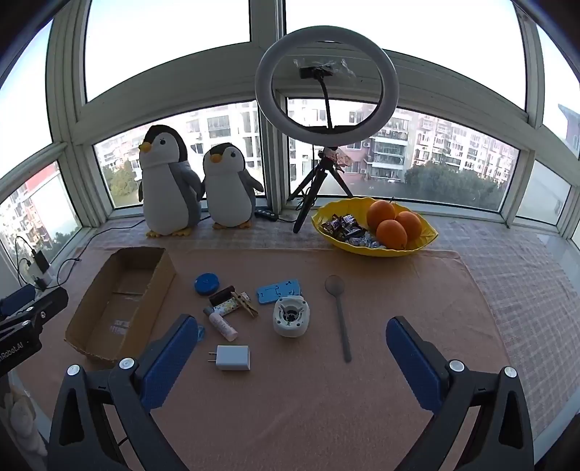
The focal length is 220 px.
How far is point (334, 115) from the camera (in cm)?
48.2
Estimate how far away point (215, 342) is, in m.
0.326
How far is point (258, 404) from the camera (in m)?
0.252
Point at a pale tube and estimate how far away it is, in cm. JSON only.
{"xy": [223, 325], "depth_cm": 32.9}
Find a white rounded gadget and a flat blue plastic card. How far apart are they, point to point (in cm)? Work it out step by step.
White rounded gadget: pixel (291, 316), depth: about 33.3 cm
Flat blue plastic card: pixel (278, 291), depth: about 40.1 cm
Offset across the image: about 3.6 cm
Depth offset = 40.1 - 33.3 = 6.8 cm
Distance = sqrt(offset across the image^2 + depth offset^2) = sqrt(3.6^2 + 6.8^2) = 7.7 cm
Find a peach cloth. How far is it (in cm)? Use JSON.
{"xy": [363, 417], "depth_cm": 22.9}
